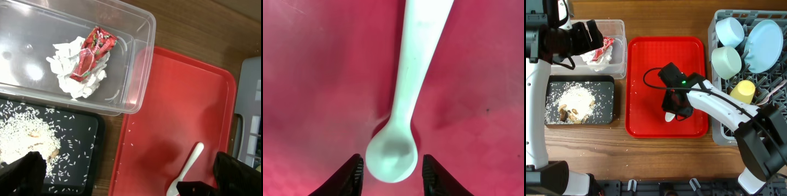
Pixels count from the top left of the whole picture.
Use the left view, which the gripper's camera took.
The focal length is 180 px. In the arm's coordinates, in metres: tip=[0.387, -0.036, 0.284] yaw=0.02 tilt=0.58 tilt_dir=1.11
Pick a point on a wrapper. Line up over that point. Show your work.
Wrapper: at (91, 51)
Where the gripper would land: (89, 121)
Offset right in the picture: about 0.000 m
Offset up in the picture: about 0.139 m
Picture right, in the arm's axes = (cos(yaw), sin(yaw)) = (cos(0.02), sin(0.02)) = (1.000, 0.020)
Picture up, in the arm's axes = (-sin(yaw), cos(yaw)) = (-0.020, 1.000)
Move = offset right * picture right + offset up * picture up = 0.000 * (1.000, 0.020) + 0.139 * (-0.020, 1.000) = (-0.003, 0.139) m
Goal = tip + move = (0.387, -0.036) + (-0.003, 0.139) = (0.384, 0.103) m
Length of the move = sqrt((-0.003)^2 + 0.139^2) = 0.139 m
Lined up to begin with (within 0.02 m)? 0.139 >= 0.02, so no
